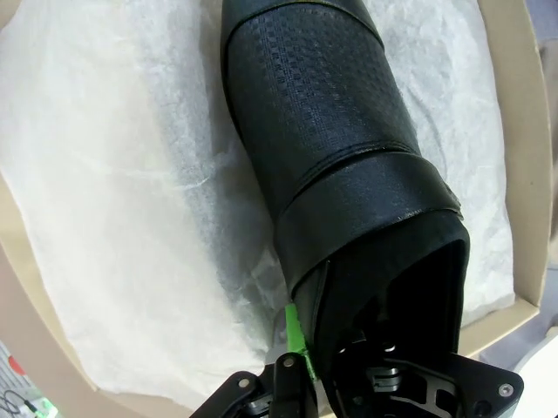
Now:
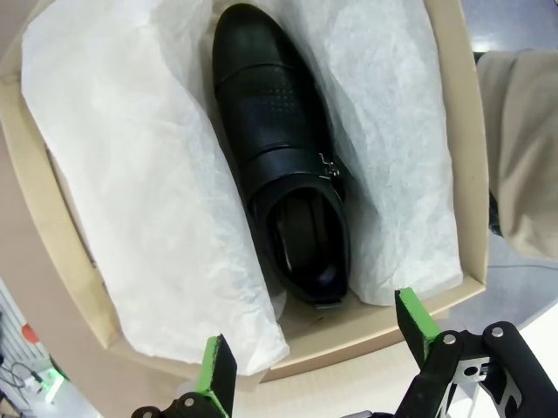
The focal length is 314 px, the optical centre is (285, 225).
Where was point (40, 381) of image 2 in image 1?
[34, 411]
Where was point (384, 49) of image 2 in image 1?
[432, 23]
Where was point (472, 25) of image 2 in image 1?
hidden
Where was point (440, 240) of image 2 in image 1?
[496, 258]
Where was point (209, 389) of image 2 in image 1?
on the gripper
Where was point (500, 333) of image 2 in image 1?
on the gripper
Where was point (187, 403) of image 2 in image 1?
on the gripper
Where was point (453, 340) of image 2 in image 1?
on the gripper
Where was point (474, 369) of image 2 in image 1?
on the gripper
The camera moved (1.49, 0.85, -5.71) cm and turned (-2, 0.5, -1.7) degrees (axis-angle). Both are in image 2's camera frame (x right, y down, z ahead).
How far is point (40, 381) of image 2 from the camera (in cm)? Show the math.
Match in image 1: (34, 411)
Lens distortion: too large to triangulate
Depth by eye ≈ 44.4 cm
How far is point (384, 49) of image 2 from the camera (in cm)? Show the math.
Match in image 1: (432, 23)
Lens distortion: too large to triangulate
Depth by eye ≈ 19.3 cm
